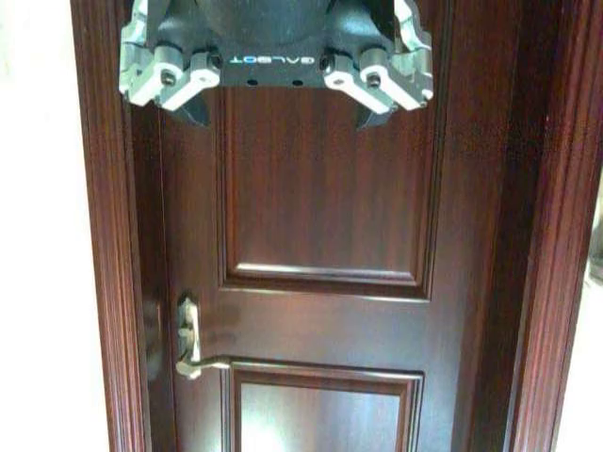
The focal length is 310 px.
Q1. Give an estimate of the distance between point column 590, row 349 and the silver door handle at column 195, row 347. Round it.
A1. Approx. 79 cm

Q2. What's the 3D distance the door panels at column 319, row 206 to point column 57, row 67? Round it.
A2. Approx. 51 cm

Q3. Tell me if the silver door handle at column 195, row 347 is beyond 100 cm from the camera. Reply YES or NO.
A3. NO

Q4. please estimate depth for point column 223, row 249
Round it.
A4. Approx. 66 cm

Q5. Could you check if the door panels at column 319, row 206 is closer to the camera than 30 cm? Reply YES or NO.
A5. NO

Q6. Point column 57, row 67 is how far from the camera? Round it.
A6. Approx. 53 cm

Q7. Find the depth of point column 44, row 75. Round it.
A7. Approx. 53 cm

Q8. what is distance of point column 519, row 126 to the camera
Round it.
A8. Approx. 53 cm

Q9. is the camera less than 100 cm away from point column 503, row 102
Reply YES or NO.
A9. YES

